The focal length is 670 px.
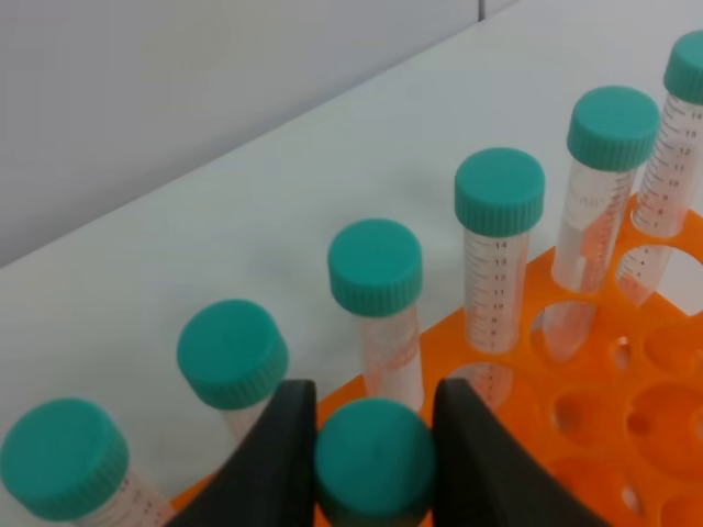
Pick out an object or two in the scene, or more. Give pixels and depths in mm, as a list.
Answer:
- test tube [374, 473]: 100 mm

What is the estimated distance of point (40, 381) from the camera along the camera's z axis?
12.04 inches

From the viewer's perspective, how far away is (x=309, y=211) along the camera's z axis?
369mm

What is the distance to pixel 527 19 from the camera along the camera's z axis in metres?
0.496

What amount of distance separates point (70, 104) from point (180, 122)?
67 mm

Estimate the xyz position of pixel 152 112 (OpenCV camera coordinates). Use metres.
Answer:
(-0.119, -0.089, 0.406)

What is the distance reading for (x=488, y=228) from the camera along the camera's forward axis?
0.419ft

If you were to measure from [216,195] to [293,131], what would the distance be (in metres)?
0.073

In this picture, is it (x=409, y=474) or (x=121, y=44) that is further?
(x=121, y=44)

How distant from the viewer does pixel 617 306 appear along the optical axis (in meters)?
0.180

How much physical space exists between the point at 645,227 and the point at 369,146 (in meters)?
0.240

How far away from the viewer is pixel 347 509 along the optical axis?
0.321ft

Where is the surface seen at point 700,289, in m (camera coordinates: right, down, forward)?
(0.151, 0.013, 0.291)

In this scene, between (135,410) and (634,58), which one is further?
(634,58)

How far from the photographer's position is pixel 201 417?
0.278m

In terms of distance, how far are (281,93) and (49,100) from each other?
0.486ft

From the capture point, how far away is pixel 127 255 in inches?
14.29
